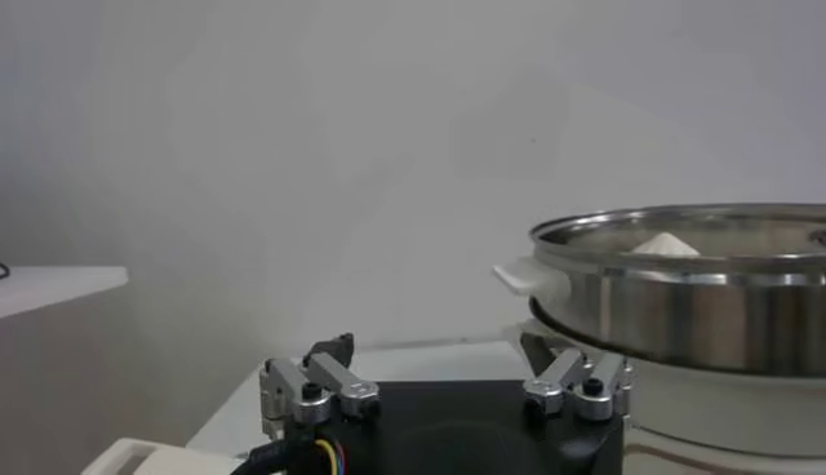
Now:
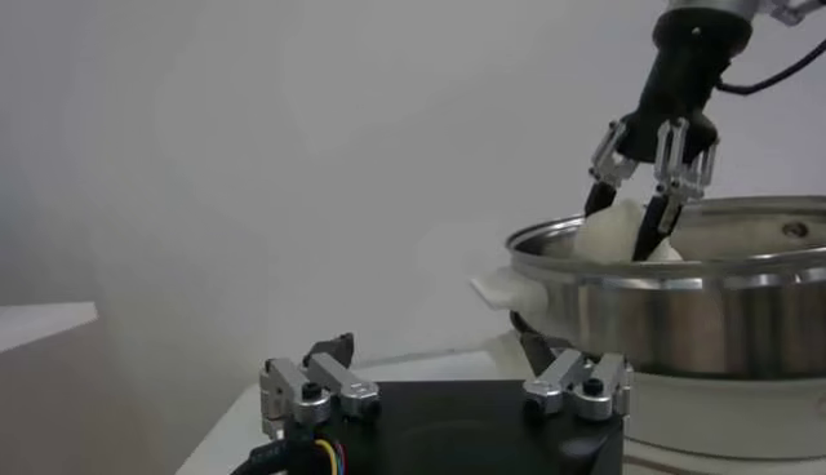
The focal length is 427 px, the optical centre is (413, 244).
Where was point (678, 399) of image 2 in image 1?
[694, 391]
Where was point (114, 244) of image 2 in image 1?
[142, 216]
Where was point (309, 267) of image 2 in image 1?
[329, 250]
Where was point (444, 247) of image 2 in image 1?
[463, 237]
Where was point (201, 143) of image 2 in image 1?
[232, 123]
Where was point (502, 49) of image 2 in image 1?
[534, 44]
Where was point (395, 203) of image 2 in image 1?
[418, 191]
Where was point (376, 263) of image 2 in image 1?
[395, 250]
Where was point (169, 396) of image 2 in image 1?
[187, 367]
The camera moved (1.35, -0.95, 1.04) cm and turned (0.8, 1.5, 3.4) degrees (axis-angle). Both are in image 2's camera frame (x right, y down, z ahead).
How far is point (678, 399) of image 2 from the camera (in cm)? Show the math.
Match in image 1: (694, 391)
Lens distortion: small
Corrected for the turn = (694, 391) rotated by (-0.8, -1.5, -3.4) degrees = (688, 379)
Disparity in y = 379 - 399 = -20 px
Pixels from centre = 379 - 244 = 135 px
Depth = (focal length × move down - pixels from centre × move ahead) / disparity = (427 × (-0.95) - 135 × 1.04) / (-20) = (-405.65 - 140.4) / (-20) = -546.05 / (-20) = 27.3 cm
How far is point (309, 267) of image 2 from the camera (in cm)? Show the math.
Match in image 1: (329, 250)
Lens distortion: small
Corrected for the turn = (329, 250) rotated by (-0.8, -1.5, -3.4) degrees = (318, 261)
Disparity in x = 318 - 309 = 9 px, too small to triangulate
Depth ≈ 70.7 cm
